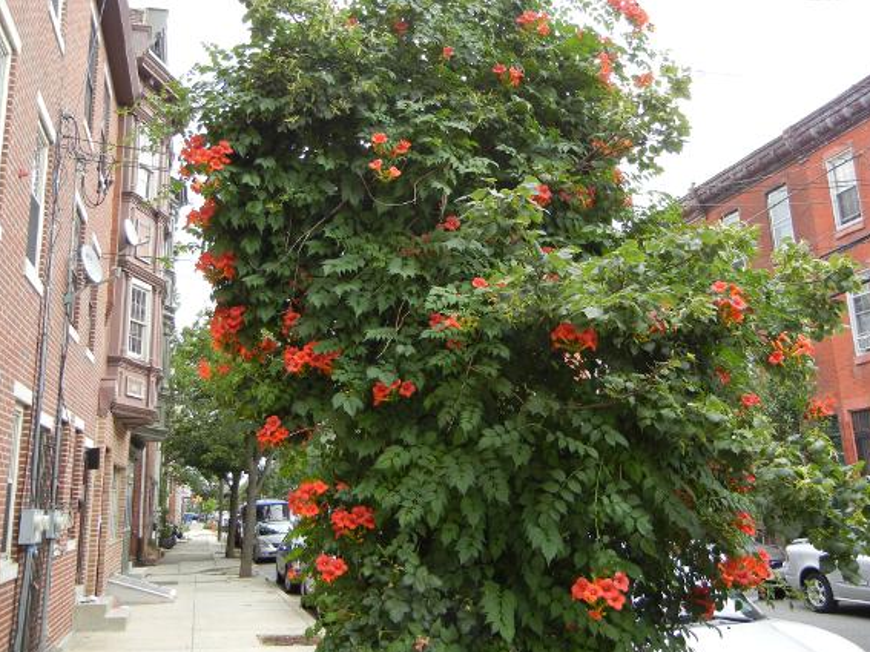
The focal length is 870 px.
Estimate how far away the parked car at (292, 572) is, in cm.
469.1
